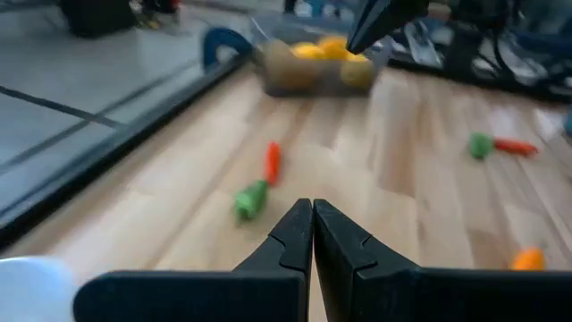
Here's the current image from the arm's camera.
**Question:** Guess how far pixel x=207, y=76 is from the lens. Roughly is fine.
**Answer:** 0.41 m

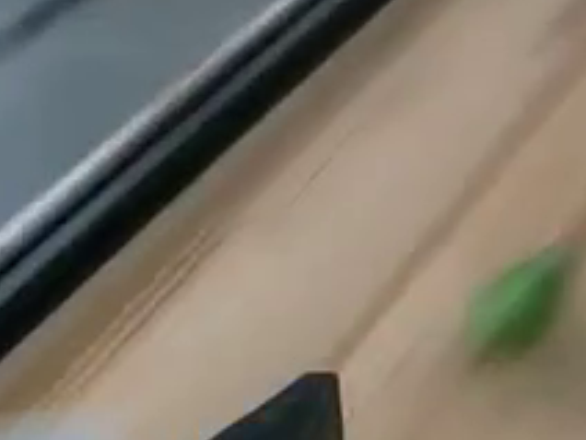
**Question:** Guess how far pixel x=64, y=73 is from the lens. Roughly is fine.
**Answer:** 1.86 m

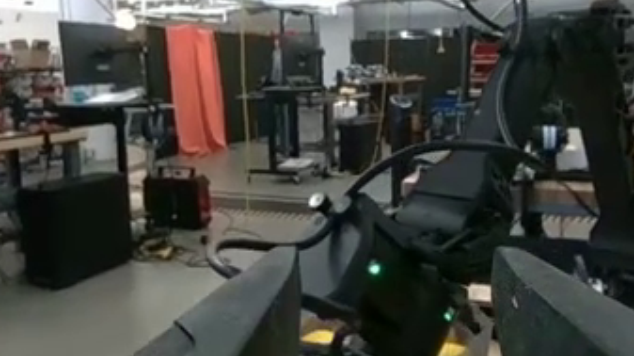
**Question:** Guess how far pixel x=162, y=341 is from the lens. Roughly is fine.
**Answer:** 0.07 m

